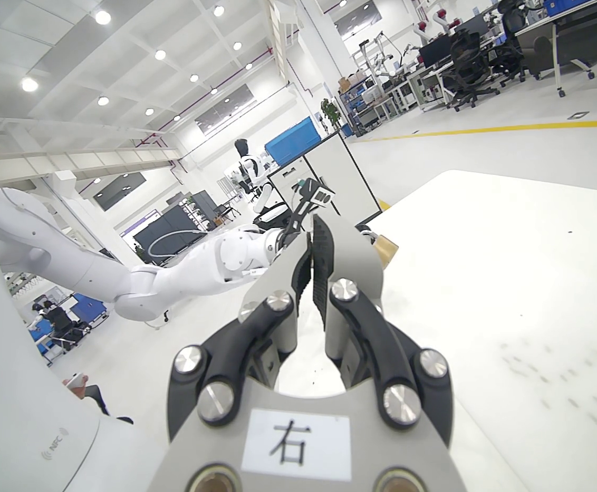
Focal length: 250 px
Which is more close to camera, point x=412, y=328 or point x=378, y=27?
(A) point x=378, y=27 (B) point x=412, y=328
B

Estimate the distance that separates point x=254, y=99 and point x=412, y=328.
(A) 32.00 m (B) 14.90 m (C) 6.94 m
C

At what distance from the camera does point x=563, y=47 appear?
(A) 6.94 m (B) 3.75 m (C) 2.02 m
C

Distance to point x=220, y=156 exceeds distance to point x=401, y=320 by how much?
(A) 24.35 m (B) 5.79 m (C) 11.88 m
B

Okay, point x=305, y=383 versus point x=254, y=99: which one's closer to the camera?
(A) point x=254, y=99 (B) point x=305, y=383
B

If you measured straight from point x=378, y=27 to point x=305, y=383 with a ruler, what would you get?
(A) 13.92 m (B) 7.94 m (C) 24.38 m
B

How much is the distance from point x=220, y=156 to point x=401, y=320?
(A) 6.58 m (B) 3.94 m
A

